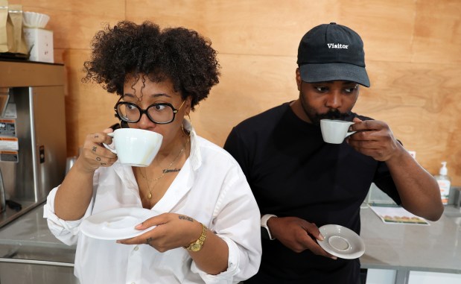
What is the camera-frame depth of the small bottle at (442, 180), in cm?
188.5
